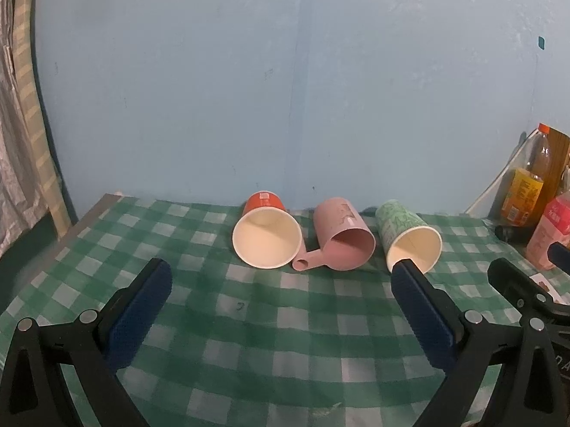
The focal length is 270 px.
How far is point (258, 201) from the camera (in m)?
0.372
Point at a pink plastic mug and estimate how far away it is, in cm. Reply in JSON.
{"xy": [347, 243], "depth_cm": 36.9}
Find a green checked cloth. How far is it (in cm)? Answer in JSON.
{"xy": [249, 358], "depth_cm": 21.8}
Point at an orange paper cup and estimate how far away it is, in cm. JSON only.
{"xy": [266, 237], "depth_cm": 35.8}
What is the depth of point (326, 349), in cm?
23.4
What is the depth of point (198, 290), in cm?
29.0
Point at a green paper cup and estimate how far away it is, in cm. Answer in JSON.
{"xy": [393, 223], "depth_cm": 35.8}
